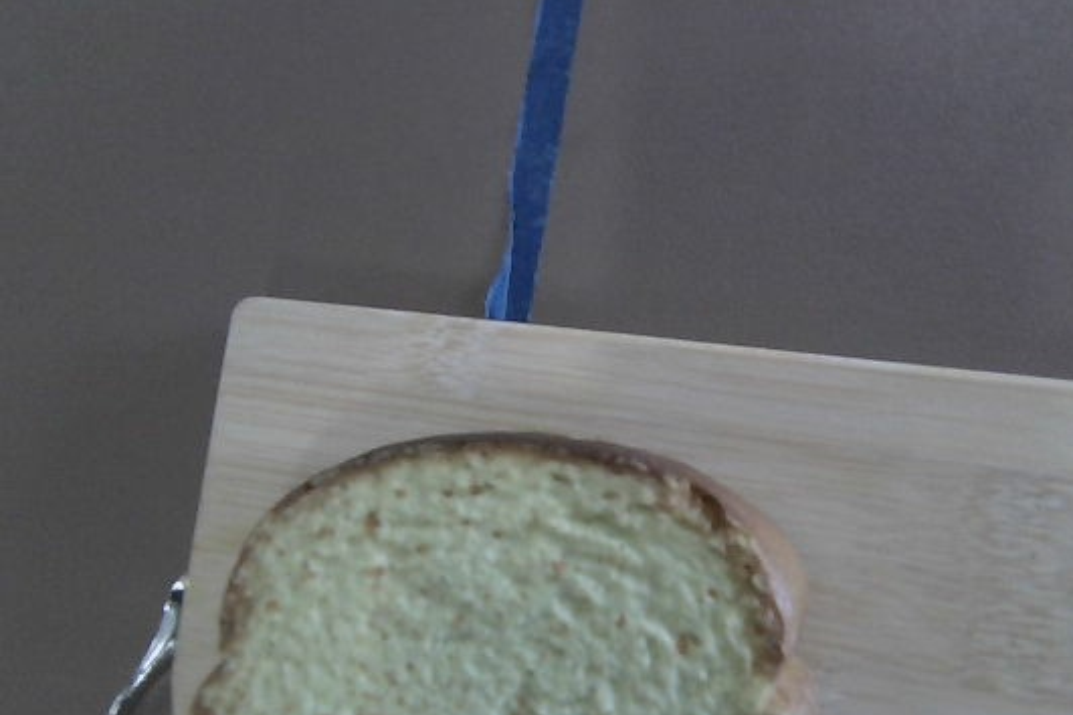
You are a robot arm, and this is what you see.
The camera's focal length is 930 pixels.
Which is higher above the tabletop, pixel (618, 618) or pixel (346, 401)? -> pixel (618, 618)
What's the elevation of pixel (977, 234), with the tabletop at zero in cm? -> 0.0 cm
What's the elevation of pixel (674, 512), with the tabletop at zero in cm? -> 3.5 cm
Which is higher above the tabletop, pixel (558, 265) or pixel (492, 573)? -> pixel (492, 573)
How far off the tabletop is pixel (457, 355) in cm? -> 1.5 cm
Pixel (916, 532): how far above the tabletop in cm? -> 1.5 cm
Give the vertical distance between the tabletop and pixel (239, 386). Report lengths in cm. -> 1.5 cm
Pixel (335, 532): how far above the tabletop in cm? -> 3.5 cm
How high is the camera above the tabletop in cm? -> 18.9 cm
